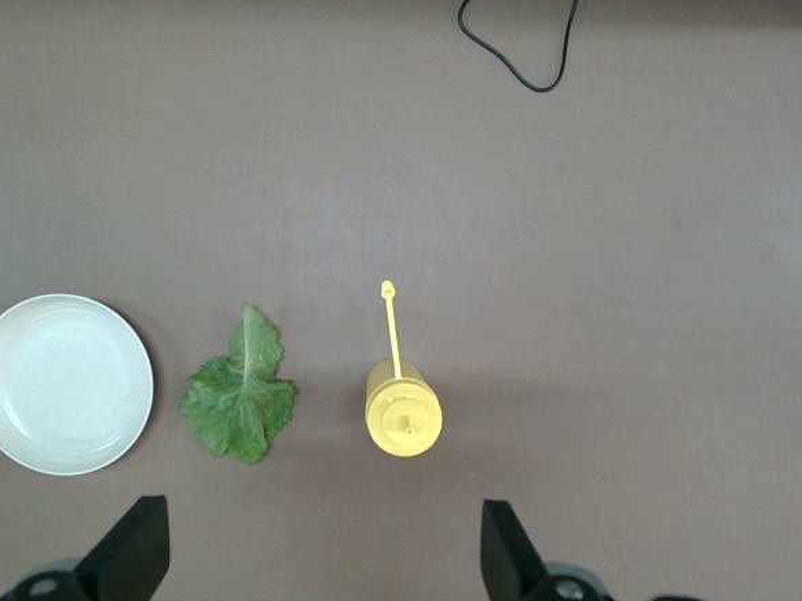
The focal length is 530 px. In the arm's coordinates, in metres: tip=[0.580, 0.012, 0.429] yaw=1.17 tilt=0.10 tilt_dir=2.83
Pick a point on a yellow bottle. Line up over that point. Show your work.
Yellow bottle: at (403, 410)
Spot straight below the gripper: (355, 366)
Gap right in the image ≈ 0.042 m
Gap up in the image ≈ -0.016 m
Image right, in the arm's axes = (cos(yaw), sin(yaw)) = (cos(1.17), sin(1.17)) = (0.390, 0.921)
Image up, in the arm's axes = (-sin(yaw), cos(yaw)) = (-0.921, 0.390)
Move = gap right · image right + gap up · image up = 0.042 · (0.390, 0.921) + (-0.016) · (-0.921, 0.390) = (0.031, 0.032) m
New position = tip + move = (0.580, 0.012) + (0.031, 0.032) = (0.611, 0.044) m
Length of the move = √(0.031² + 0.032²) = 0.045 m
Lined up before moving (within 0.02 m)? 0.045 ≥ 0.02, so no
